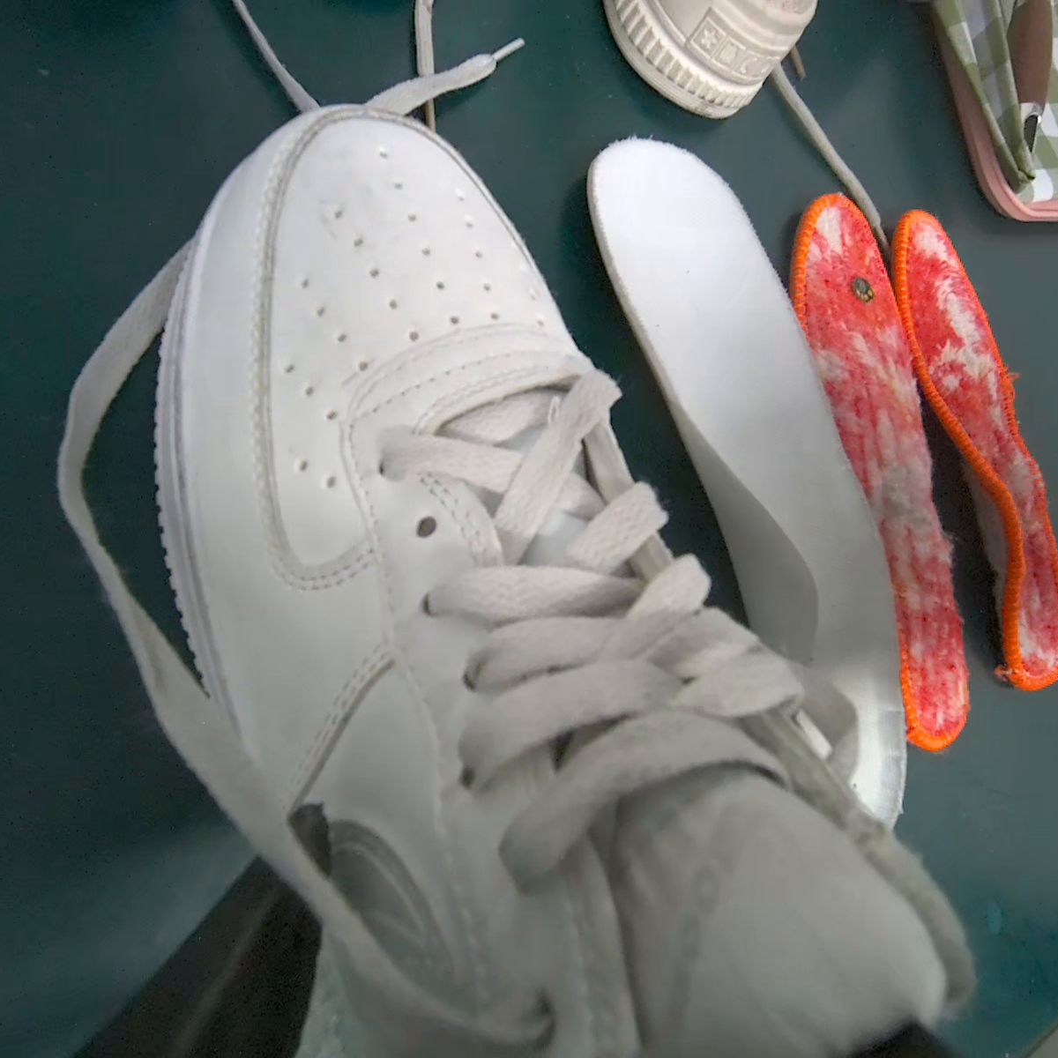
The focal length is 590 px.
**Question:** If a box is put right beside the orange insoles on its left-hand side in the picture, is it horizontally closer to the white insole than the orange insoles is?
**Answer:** Yes

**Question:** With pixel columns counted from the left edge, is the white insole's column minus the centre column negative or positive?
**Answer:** Positive

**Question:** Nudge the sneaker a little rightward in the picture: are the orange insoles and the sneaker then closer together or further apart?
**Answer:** Closer together

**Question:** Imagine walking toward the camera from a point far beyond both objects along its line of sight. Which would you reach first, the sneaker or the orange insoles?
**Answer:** The orange insoles

